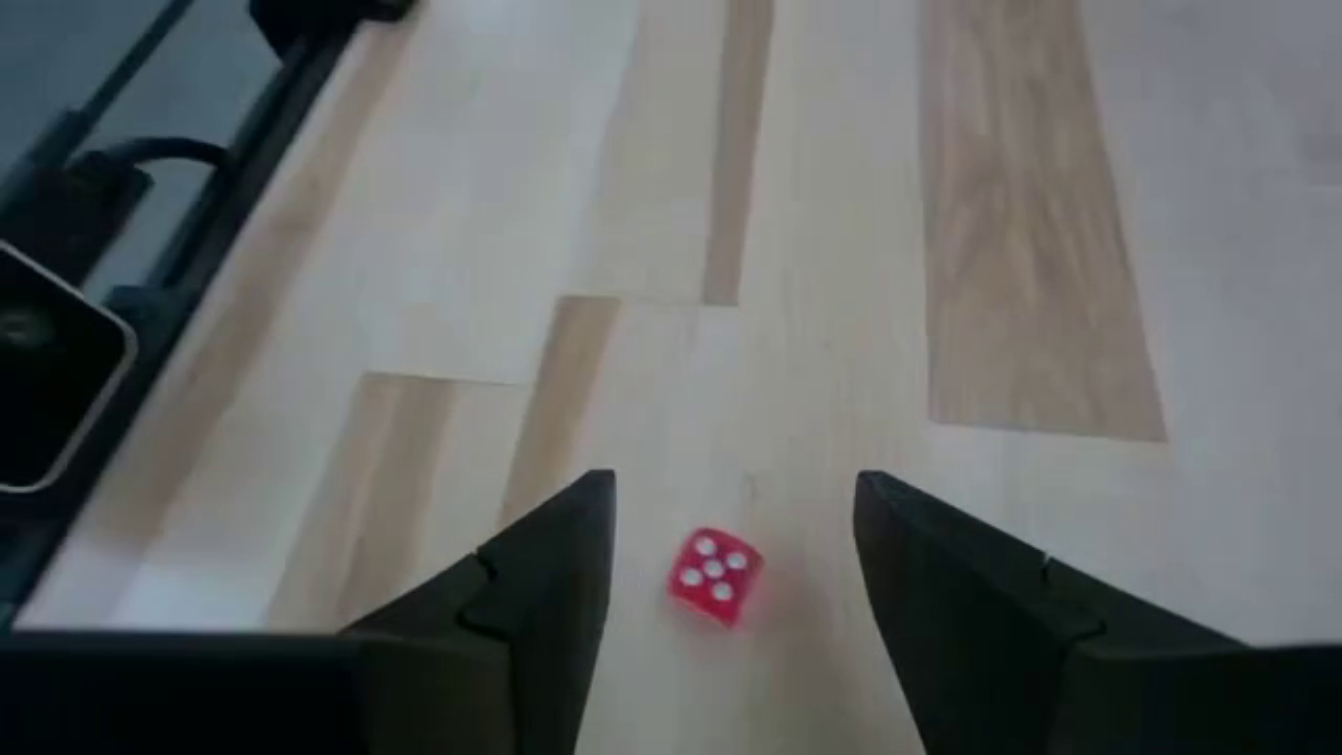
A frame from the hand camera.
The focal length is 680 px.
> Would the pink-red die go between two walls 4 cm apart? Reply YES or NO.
YES
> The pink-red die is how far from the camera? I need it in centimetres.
13.3 cm
